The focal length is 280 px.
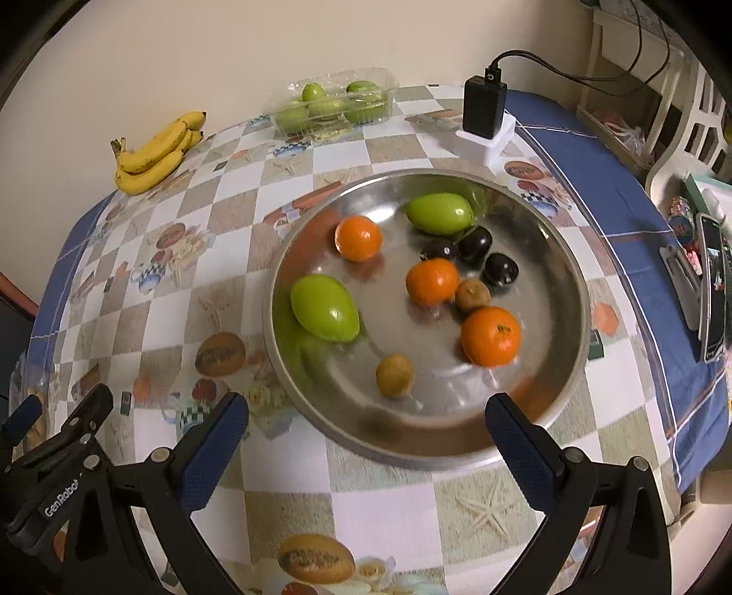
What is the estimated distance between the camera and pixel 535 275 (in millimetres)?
196

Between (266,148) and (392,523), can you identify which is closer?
(392,523)

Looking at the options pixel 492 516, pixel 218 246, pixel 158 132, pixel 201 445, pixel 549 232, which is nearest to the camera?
pixel 201 445

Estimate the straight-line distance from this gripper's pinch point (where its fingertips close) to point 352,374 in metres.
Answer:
0.062

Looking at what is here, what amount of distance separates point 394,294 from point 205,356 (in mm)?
166

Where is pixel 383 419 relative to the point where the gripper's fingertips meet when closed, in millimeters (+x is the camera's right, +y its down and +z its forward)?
(11, 30, 43)

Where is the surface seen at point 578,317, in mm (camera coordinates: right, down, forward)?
(149, 2, 155)

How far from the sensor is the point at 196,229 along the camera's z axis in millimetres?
284

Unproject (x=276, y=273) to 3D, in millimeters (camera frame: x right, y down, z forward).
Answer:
(-65, -30, 197)

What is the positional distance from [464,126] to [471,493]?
0.344 m

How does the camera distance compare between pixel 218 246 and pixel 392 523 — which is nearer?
pixel 392 523

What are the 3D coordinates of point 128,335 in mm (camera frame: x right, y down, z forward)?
(-270, 23, 236)

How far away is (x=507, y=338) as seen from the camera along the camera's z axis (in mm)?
153

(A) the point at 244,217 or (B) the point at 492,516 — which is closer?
(B) the point at 492,516

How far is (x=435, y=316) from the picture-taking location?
0.201m

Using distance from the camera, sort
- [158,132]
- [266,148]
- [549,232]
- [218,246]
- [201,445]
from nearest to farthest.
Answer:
[201,445]
[549,232]
[218,246]
[266,148]
[158,132]

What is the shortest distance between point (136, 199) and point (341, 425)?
55.4 centimetres

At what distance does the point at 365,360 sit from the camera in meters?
0.193

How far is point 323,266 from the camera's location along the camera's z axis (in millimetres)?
225

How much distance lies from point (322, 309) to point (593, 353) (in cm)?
21.2

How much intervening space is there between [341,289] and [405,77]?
0.455 m

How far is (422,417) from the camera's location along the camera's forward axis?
0.172 meters

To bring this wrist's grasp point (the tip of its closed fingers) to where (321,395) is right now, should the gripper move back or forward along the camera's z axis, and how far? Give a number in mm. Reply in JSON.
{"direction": "forward", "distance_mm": 39}

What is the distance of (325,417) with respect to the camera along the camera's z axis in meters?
0.150

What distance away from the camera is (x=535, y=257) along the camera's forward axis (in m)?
0.197

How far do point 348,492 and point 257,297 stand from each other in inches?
6.70

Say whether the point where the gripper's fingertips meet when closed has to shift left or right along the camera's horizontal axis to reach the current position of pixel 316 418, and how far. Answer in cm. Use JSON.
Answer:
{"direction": "left", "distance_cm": 2.8}
